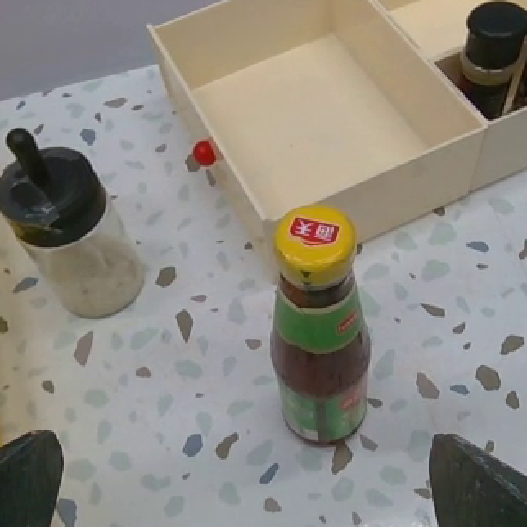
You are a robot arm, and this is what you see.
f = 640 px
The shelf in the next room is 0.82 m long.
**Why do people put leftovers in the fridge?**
People put leftovers in the fridge because the cold slows down spoilage.

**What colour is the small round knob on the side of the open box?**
The small round knob is red.

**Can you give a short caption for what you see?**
A sauce bottle and a seasoning jar stand on a speckled tabletop beside an empty open box.

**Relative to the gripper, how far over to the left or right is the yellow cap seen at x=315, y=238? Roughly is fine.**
right 23 mm

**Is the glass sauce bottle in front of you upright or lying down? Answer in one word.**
Upright

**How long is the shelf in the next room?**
The shelf in the next room is 0.82 m long.

